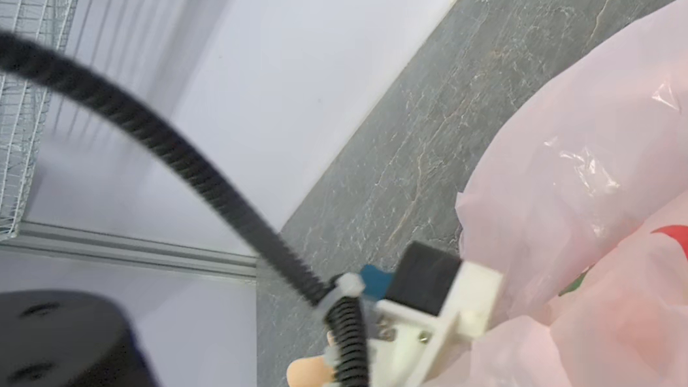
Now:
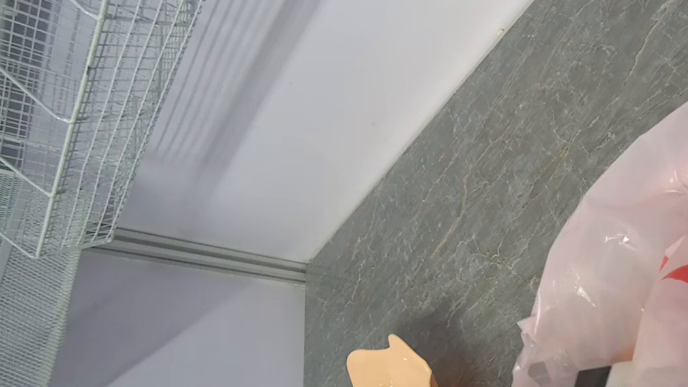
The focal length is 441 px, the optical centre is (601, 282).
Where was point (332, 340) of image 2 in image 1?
[285, 338]
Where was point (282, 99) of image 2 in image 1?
[212, 75]
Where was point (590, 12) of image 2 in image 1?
out of view
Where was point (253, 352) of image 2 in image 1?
[200, 354]
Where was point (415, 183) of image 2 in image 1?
[367, 166]
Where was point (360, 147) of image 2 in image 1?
[306, 128]
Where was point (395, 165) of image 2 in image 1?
[346, 148]
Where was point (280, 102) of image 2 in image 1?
[210, 79]
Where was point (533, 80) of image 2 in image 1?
[488, 49]
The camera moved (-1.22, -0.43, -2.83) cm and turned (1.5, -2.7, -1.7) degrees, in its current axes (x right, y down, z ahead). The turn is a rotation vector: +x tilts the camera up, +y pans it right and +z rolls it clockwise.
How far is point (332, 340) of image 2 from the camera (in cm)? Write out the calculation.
Same point in image 1: (285, 338)
Lens distortion: small
Corrected for the turn = (285, 338) rotated by (-1.5, 2.7, 1.7) degrees = (313, 339)
Parallax in x = 313 − 332 = -19 px
Pixels from centre = 313 − 601 = -288 px
Depth = (focal length × move right − pixels from centre × move ahead) ÷ parallax = (441 × (-1.22) − (-288) × (-2.83)) ÷ (-19) = (-538.02 − 815.04) ÷ (-19) = -1353.06 ÷ (-19) = 71.2 cm
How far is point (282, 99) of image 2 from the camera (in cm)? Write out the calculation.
Same point in image 1: (212, 75)
Lens distortion: small, but non-square pixels can throw off triangulation
Depth ≈ 58.2 cm
